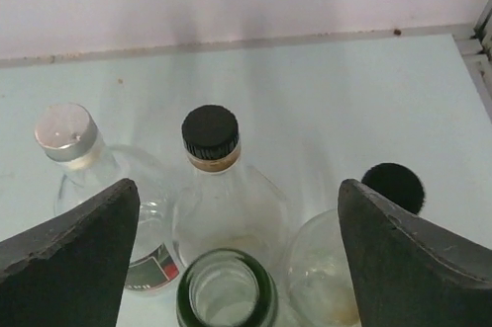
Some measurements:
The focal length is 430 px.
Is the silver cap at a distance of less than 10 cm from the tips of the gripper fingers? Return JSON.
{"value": false}
